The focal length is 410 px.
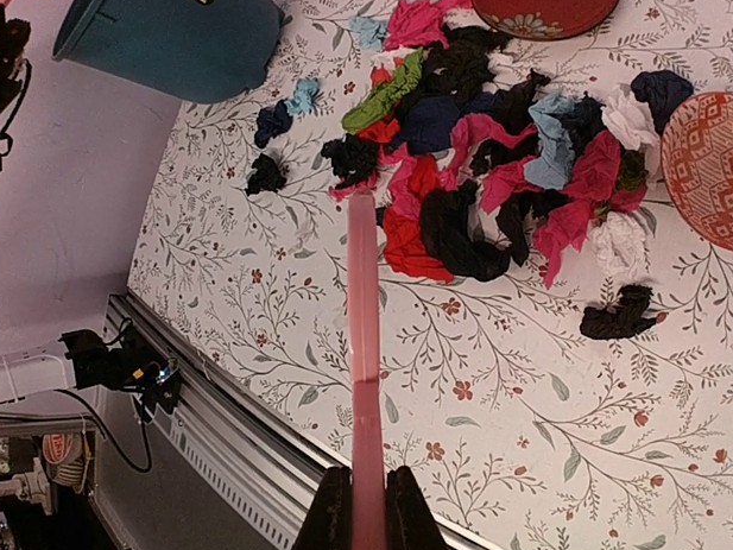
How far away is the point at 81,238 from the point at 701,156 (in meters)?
0.892

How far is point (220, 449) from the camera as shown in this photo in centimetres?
48.7

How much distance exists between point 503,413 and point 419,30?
384mm

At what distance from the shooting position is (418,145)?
37.6 centimetres

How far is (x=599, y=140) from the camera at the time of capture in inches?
9.91

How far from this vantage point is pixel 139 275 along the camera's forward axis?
64.8 cm

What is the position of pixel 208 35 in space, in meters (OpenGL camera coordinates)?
(-0.193, 0.294, -0.411)

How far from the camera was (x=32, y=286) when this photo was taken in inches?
22.45

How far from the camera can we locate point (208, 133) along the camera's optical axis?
58.1 centimetres

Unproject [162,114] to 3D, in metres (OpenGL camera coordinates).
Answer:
(-0.401, 0.315, -0.685)

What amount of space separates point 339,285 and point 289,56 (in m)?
0.338

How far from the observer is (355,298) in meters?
0.124

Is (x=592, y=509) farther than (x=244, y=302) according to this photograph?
No

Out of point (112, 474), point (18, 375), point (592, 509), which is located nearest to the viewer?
point (592, 509)

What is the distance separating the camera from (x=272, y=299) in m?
0.460

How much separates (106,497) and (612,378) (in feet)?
3.228

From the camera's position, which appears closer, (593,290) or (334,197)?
(593,290)

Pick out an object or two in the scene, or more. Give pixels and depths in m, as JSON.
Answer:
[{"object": "pink patterned dish", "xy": [707, 165], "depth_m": 0.231}, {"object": "brush", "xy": [365, 349], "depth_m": 0.118}]
